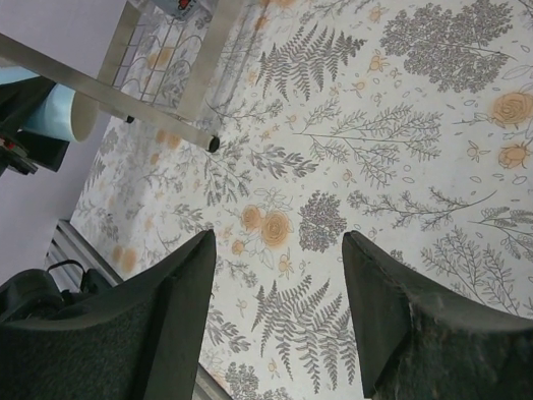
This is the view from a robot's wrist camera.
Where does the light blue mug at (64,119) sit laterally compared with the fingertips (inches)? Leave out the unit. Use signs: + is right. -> -9.5
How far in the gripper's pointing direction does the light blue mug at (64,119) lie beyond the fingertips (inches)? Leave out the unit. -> 10.2
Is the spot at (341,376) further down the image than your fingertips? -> yes
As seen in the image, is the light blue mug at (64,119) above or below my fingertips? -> above
